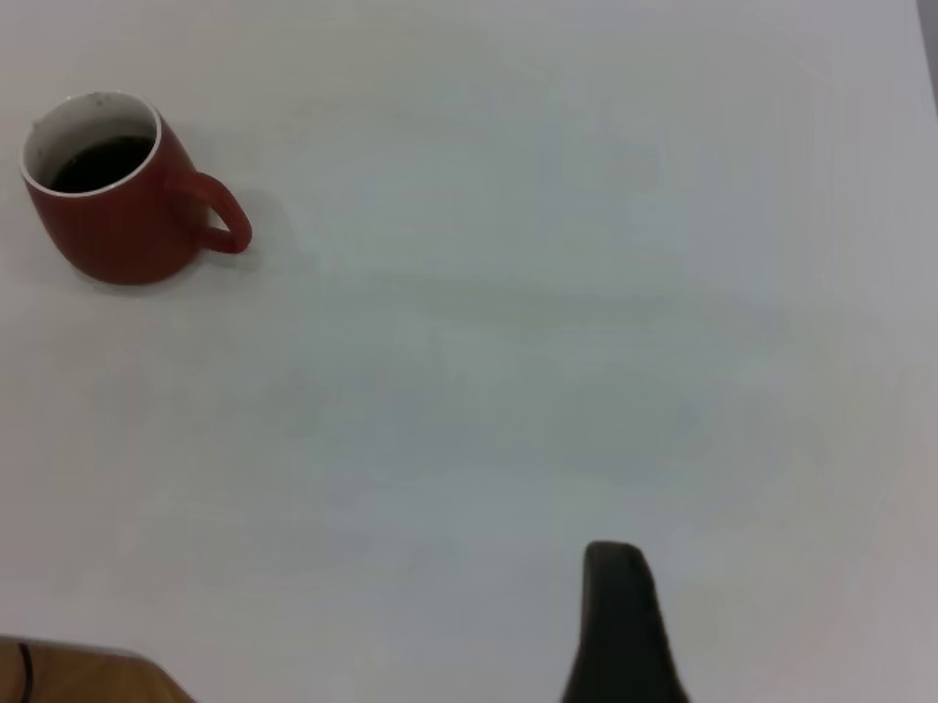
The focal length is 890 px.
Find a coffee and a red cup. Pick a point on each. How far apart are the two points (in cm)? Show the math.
Coffee: at (112, 160), depth ~ 55.0 cm
Red cup: at (135, 230), depth ~ 52.5 cm
Difference in the image plane ~ 5.2 cm
Depth difference = 55.0 - 52.5 = 2.5 cm
Straight-line distance = sqrt(difference in the image plane**2 + depth difference**2) = sqrt(5.2**2 + 2.5**2) = 5.8 cm
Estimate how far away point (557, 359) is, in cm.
54.3
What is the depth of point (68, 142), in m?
0.541
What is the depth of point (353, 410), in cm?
52.5
